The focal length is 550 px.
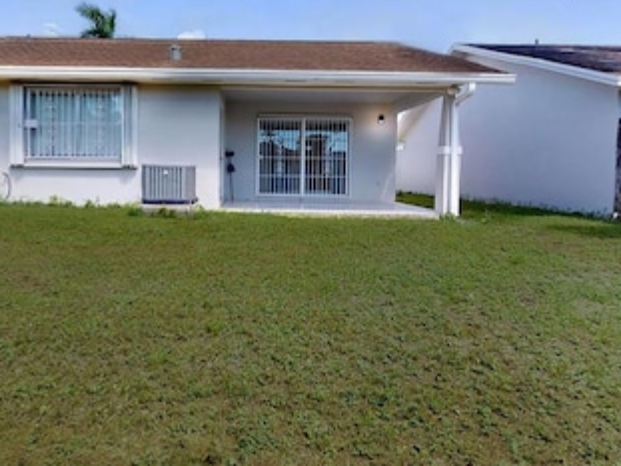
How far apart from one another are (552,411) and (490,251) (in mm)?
3831

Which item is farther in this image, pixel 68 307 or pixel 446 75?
pixel 446 75

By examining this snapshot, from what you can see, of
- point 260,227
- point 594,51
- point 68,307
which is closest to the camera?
point 68,307

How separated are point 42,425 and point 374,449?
1.71 meters

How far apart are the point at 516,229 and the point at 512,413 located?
6079 millimetres

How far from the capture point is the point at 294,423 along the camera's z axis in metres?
3.02

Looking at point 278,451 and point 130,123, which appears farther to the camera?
point 130,123

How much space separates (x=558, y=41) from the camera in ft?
54.3

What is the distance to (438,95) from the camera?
10.6 metres

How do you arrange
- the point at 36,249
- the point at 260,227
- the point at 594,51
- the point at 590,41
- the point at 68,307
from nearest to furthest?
the point at 68,307
the point at 36,249
the point at 260,227
the point at 594,51
the point at 590,41

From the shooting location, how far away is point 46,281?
192 inches

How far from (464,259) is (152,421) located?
4.35m

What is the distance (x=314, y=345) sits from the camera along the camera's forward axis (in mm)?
3857

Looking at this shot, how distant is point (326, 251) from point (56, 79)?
618 cm

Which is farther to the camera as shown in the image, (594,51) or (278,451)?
(594,51)

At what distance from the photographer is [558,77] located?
490 inches

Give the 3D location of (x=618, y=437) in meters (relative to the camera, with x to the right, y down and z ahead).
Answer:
(1.52, 1.01, 3.08)

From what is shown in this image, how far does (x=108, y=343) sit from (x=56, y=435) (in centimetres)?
98

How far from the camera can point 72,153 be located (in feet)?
32.4

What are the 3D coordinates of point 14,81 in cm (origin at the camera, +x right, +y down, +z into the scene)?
(-550, -281, 935)

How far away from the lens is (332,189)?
43.6ft

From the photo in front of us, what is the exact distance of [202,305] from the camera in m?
4.46

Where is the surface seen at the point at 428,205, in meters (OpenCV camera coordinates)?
(2.74, -0.73, 13.62)
